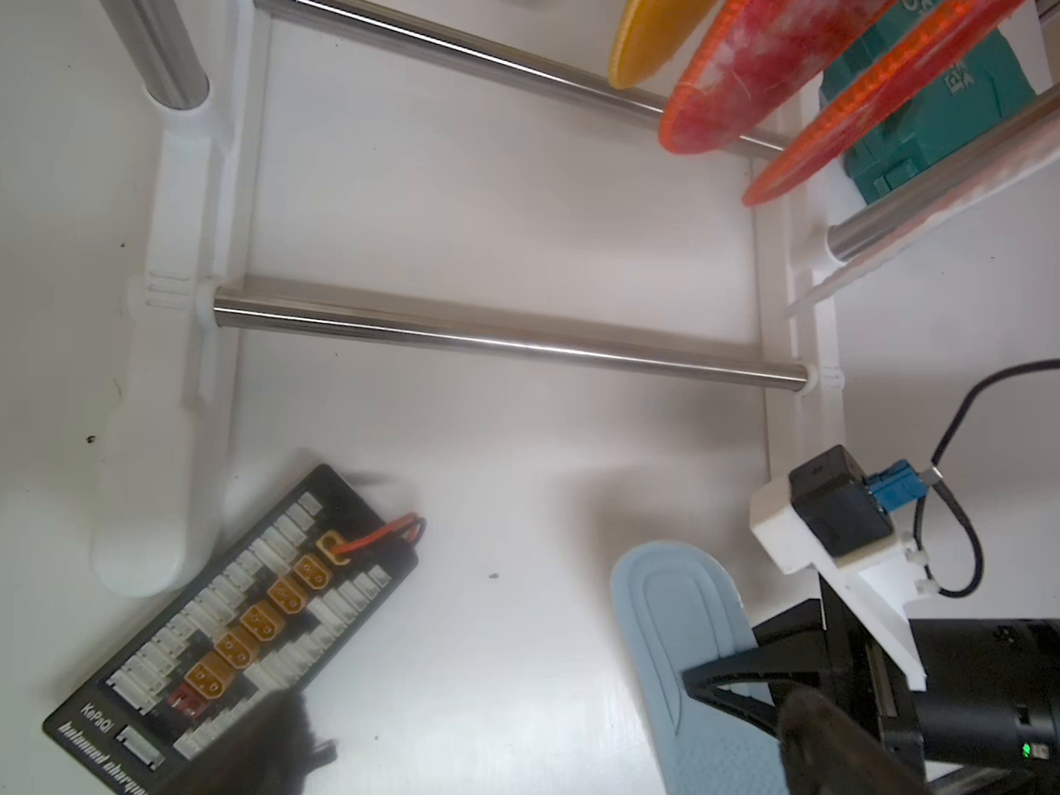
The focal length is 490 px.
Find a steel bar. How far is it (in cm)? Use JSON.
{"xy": [241, 310], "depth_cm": 22.2}
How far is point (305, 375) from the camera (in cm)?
25.8
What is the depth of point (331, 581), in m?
0.235
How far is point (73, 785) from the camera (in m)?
0.208
